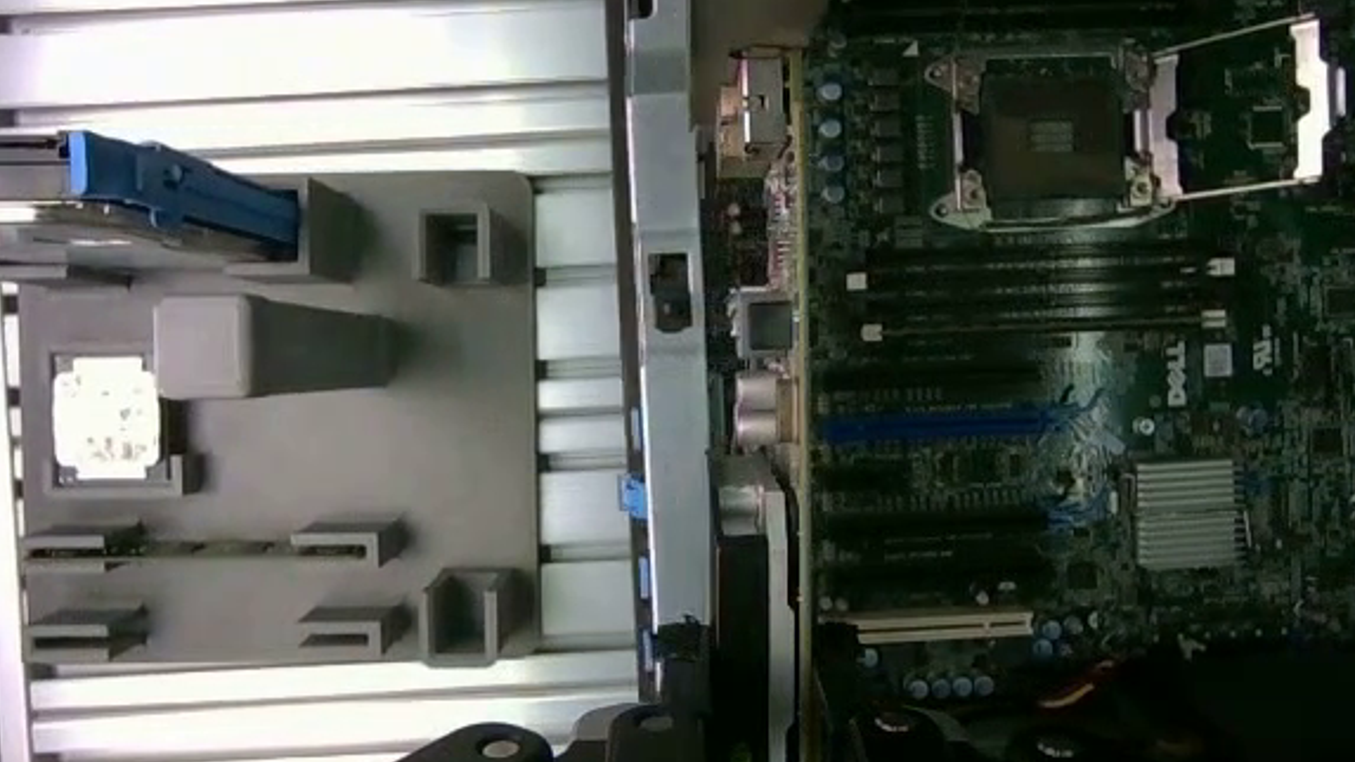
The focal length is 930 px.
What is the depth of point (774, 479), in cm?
14.7
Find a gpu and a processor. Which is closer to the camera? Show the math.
Gpu: at (760, 701), depth ≈ 14.0 cm
Processor: at (107, 417), depth ≈ 37.9 cm
Depths: 14.0 < 37.9
Closer: gpu
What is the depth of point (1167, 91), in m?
0.372
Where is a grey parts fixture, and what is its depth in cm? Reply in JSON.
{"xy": [268, 434], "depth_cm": 39.7}
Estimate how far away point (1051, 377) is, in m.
0.387
